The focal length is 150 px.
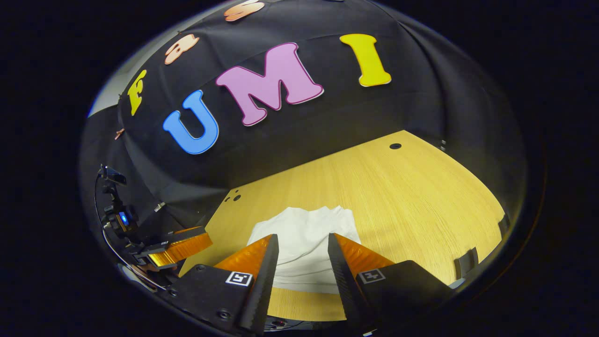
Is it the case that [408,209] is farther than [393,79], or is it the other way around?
[393,79]

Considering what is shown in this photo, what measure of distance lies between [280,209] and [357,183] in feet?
0.967

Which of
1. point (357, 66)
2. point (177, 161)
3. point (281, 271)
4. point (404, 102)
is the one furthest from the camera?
point (177, 161)

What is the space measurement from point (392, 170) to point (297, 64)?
553mm

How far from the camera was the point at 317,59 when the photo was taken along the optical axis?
0.414 meters

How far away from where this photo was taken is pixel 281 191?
0.652 meters

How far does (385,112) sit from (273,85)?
1.683 ft

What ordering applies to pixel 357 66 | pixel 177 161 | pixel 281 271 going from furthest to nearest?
pixel 177 161 → pixel 357 66 → pixel 281 271

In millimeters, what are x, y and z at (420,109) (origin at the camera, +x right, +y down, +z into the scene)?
(629, -373, 531)

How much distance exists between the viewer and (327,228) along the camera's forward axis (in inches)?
13.19

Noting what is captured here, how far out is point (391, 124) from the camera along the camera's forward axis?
62.0 centimetres

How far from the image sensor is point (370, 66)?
41.9cm

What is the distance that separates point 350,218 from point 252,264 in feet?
0.978

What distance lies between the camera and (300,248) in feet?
0.988

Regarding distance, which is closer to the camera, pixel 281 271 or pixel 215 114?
pixel 281 271

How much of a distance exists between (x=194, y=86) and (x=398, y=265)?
0.811 metres

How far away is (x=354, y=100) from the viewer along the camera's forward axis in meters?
0.537

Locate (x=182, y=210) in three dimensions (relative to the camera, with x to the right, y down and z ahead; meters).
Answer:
(-0.809, 0.294, 0.760)

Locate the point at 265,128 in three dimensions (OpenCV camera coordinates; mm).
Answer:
(-151, -213, 612)

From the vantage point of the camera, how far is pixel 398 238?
245 millimetres

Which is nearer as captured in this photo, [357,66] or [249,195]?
[357,66]

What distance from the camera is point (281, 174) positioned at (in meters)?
0.805

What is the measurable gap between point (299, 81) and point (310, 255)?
2.053 ft
